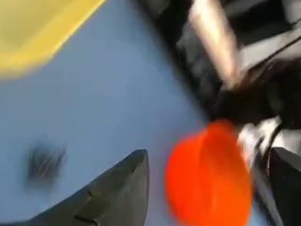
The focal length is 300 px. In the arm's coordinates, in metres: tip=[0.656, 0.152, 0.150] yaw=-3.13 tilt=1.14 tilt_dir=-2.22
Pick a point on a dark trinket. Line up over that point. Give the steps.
Dark trinket: at (46, 162)
Spot straight below the gripper: (14, 199)
Error right in the image ≈ 0.012 m
Error up in the image ≈ 0.026 m
Image right, in the arm's axes = (cos(yaw), sin(yaw)) = (cos(-3.13), sin(-3.13)) = (-1.000, -0.012)
Image up, in the arm's axes = (-sin(yaw), cos(yaw)) = (0.012, -1.000)
Move = error right × image right + error up × image up = 0.012 × (-1.000, -0.012) + 0.026 × (0.012, -1.000) = (-0.012, -0.026) m
Target = tip + move = (0.656, 0.152) + (-0.012, -0.026) = (0.644, 0.126) m
Distance to move = √((-0.012)² + (-0.026)²) = 0.029 m
Lined up already (within 0.02 m)? 0.029 ≥ 0.02, so no
